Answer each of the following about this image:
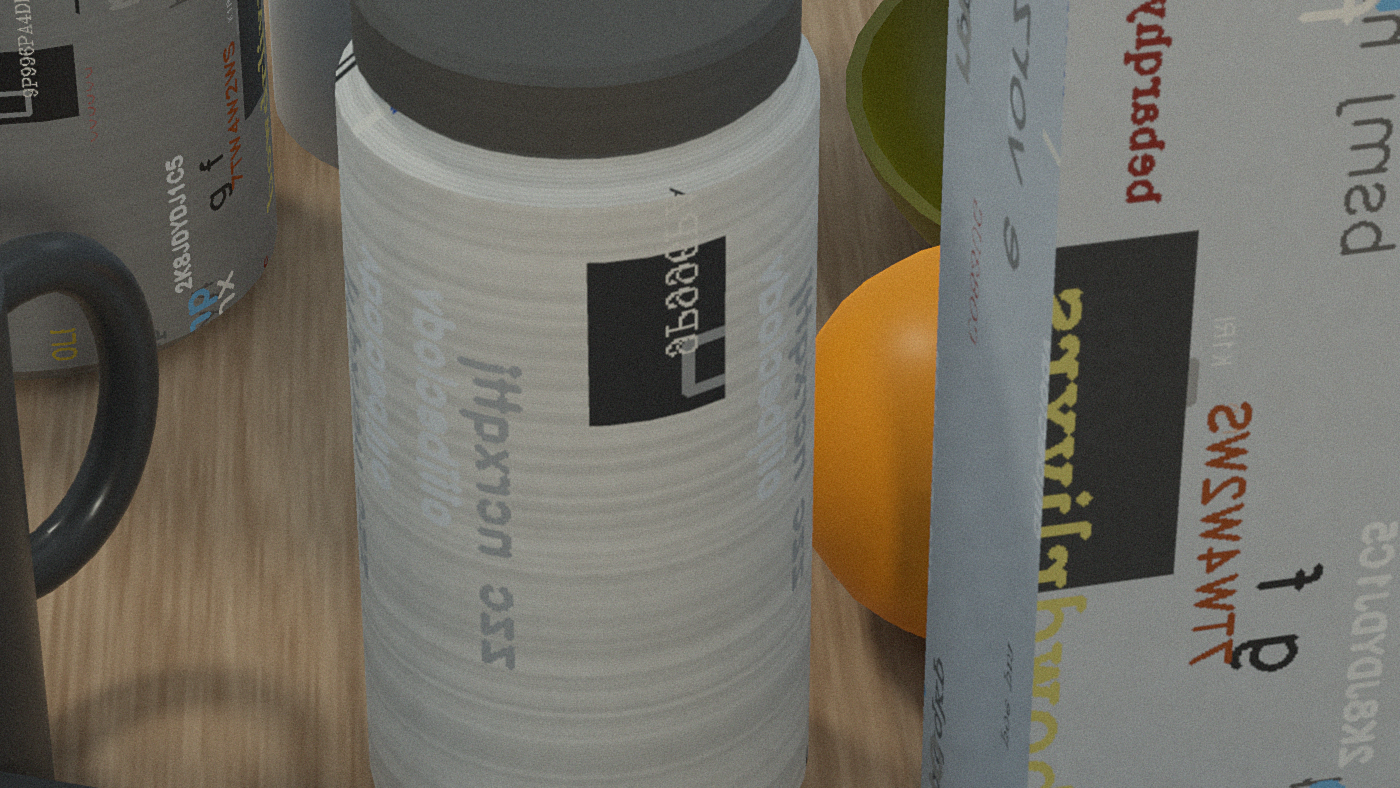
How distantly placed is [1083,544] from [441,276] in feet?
0.324

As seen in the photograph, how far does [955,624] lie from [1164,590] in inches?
2.18

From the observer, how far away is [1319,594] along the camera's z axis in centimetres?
67.0

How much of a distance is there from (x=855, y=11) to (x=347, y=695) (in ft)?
0.791

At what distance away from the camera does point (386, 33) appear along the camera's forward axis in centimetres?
65.7

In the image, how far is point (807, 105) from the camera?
674mm

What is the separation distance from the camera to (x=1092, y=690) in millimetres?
671

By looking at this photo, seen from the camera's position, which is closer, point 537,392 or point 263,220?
point 537,392

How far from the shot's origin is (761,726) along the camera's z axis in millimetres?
724

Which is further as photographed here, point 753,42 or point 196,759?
point 196,759

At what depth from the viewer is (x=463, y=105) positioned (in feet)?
2.137

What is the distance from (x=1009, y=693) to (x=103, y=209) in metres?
0.222

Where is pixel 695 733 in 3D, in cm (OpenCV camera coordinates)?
(-0.1, 5.2, 71.3)

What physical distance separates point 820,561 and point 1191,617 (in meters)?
0.147

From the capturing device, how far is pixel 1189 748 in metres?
0.681

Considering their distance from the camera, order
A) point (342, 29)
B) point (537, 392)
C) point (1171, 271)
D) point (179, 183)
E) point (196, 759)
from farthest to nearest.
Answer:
point (342, 29)
point (179, 183)
point (196, 759)
point (537, 392)
point (1171, 271)

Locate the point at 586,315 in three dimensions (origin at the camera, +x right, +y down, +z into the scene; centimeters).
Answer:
(-1.6, -1.1, 66.4)

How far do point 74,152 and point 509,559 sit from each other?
165 millimetres

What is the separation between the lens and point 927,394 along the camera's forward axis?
0.748 m

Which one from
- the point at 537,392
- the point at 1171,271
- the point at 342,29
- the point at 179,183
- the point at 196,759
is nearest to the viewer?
the point at 1171,271

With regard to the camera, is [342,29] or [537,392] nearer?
[537,392]

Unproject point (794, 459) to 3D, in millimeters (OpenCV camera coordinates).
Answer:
(14, 10, 704)

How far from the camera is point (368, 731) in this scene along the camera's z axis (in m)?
0.746
